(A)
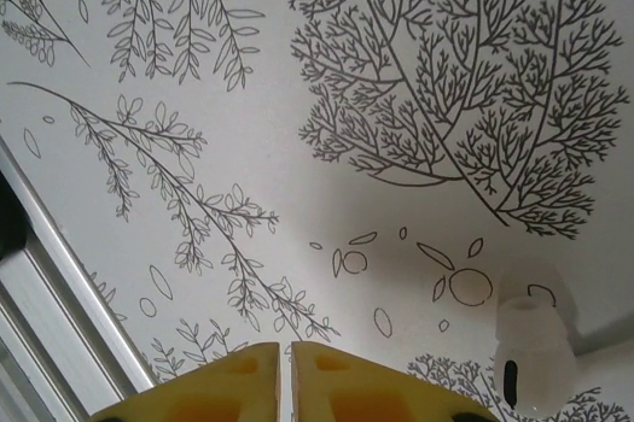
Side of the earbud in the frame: right.
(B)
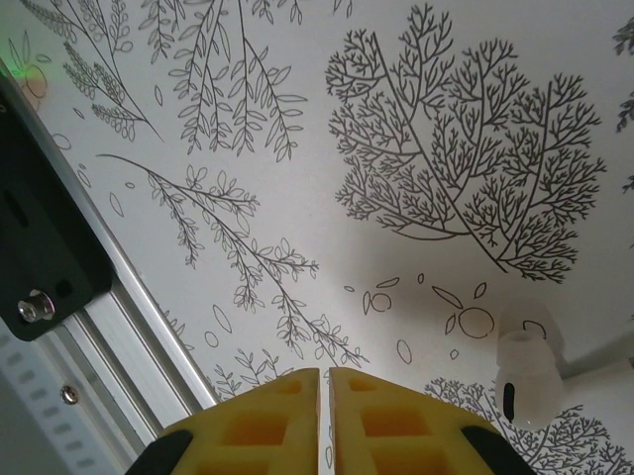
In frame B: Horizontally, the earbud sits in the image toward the right.
